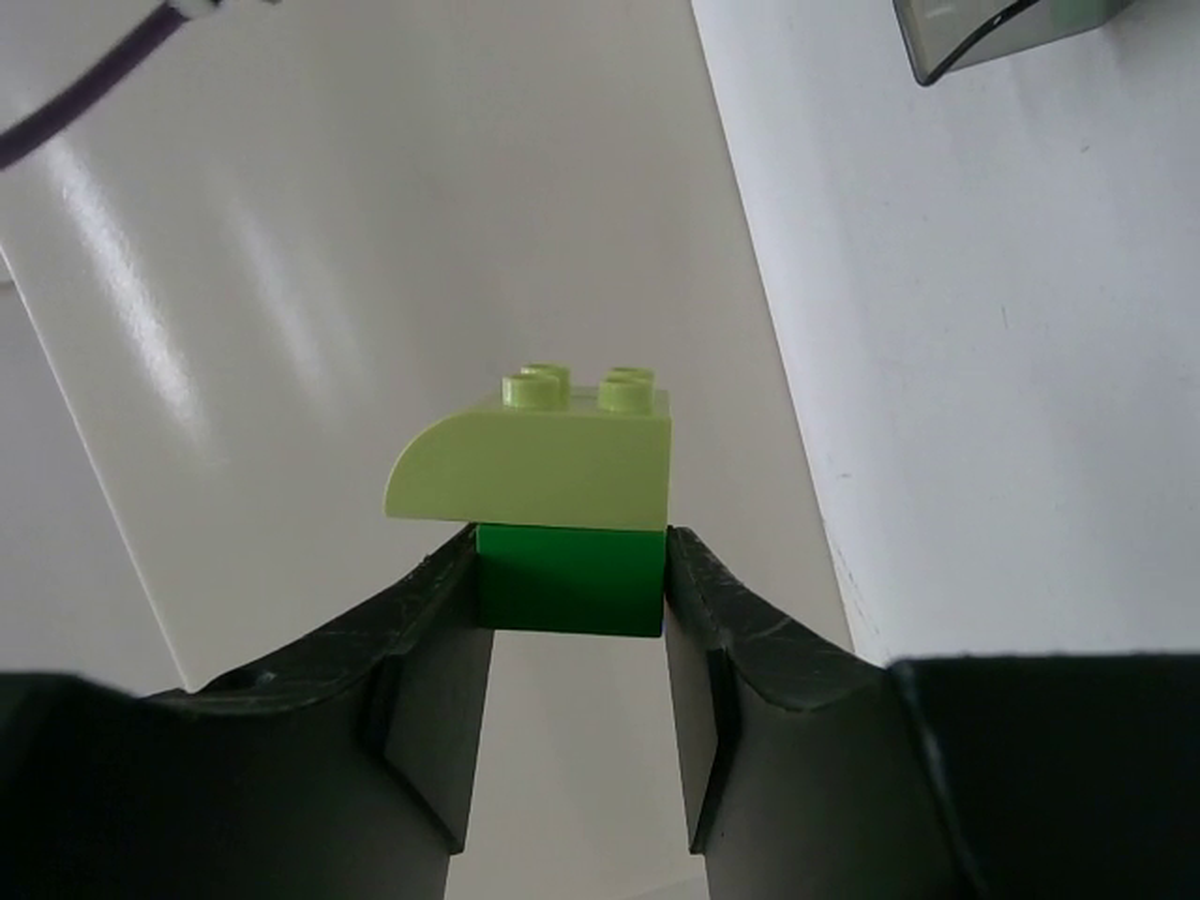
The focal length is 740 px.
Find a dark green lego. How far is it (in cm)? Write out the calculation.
Position in the image: (569, 578)
Edges: (567, 632), (571, 529)
Apparent size = √((571 - 567)² + (632 - 529)²) = 103 px
Physical size ≈ 1.8 cm
Depth = focal length · physical size / apparent size = 740 · 1.8 / 103 = 12.9 cm
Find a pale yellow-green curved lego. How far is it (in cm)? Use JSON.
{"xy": [544, 450], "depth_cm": 12.1}
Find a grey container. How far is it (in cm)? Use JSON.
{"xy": [1013, 29], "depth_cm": 21.2}
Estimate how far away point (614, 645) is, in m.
0.605
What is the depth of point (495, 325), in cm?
55.8
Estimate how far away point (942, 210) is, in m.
0.341
